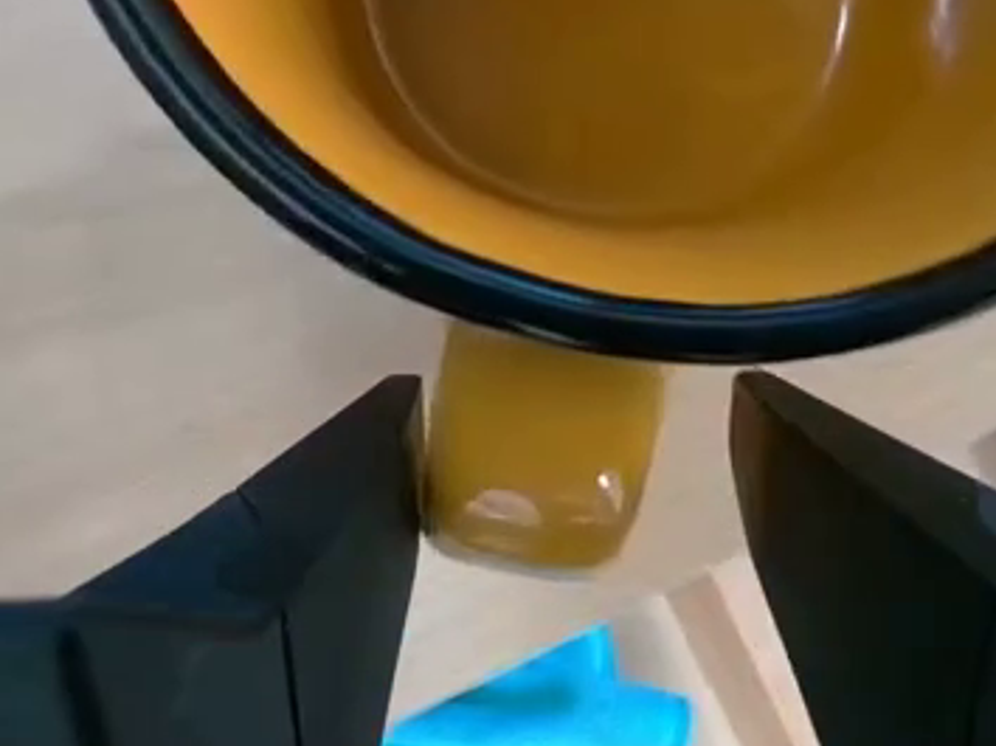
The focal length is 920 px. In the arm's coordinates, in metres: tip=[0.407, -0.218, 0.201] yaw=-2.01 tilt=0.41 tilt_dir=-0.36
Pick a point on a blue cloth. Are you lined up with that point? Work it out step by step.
Blue cloth: pixel (555, 713)
Going straight down, the gripper lands at: (588, 410)
Offset right in the picture: about 0.001 m
Offset up in the picture: about -0.115 m
Picture right, in the arm's axes = (cos(yaw), sin(yaw)) = (cos(-2.01), sin(-2.01)) = (-0.425, -0.905)
Picture up, in the arm's axes = (-sin(yaw), cos(yaw)) = (0.905, -0.425)
Move = offset right * picture right + offset up * picture up = 0.001 * (-0.425, -0.905) + (-0.115) * (0.905, -0.425) = (-0.104, 0.048) m
Goal = tip + move = (0.407, -0.218) + (-0.104, 0.048) = (0.303, -0.170) m
Length of the move = sqrt((-0.104)^2 + 0.048^2) = 0.115 m
Lined up (within 0.02 m)? 0.115 >= 0.02, so no
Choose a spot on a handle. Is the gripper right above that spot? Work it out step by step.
Handle: pixel (544, 418)
Going straight down, the gripper lands at: (588, 410)
Offset right in the picture: about -0.006 m
Offset up in the picture: about 0.001 m
Picture right, in the arm's axes = (cos(yaw), sin(yaw)) = (cos(-2.01), sin(-2.01)) = (-0.425, -0.905)
Picture up, in the arm's axes = (-sin(yaw), cos(yaw)) = (0.905, -0.425)
Move = offset right * picture right + offset up * picture up = -0.006 * (-0.425, -0.905) + 0.001 * (0.905, -0.425) = (0.003, 0.005) m
Goal = tip + move = (0.407, -0.218) + (0.003, 0.005) = (0.410, -0.213) m
Length of the move = sqrt(0.003^2 + 0.005^2) = 0.006 m
Lined up (within 0.02 m)? 0.006 < 0.02, so yes
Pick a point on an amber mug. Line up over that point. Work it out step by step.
Amber mug: pixel (699, 46)
Going straight down, the gripper lands at: (588, 410)
Offset right in the picture: about 0.021 m
Offset up in the picture: about 0.053 m
Picture right, in the arm's axes = (cos(yaw), sin(yaw)) = (cos(-2.01), sin(-2.01)) = (-0.425, -0.905)
Picture up, in the arm's axes = (-sin(yaw), cos(yaw)) = (0.905, -0.425)
Move = offset right * picture right + offset up * picture up = 0.021 * (-0.425, -0.905) + 0.053 * (0.905, -0.425) = (0.039, -0.042) m
Goal = tip + move = (0.407, -0.218) + (0.039, -0.042) = (0.446, -0.260) m
Length of the move = sqrt(0.039^2 + (-0.042)^2) = 0.057 m
Lined up to begin with (within 0.02 m)? 0.057 >= 0.02, so no
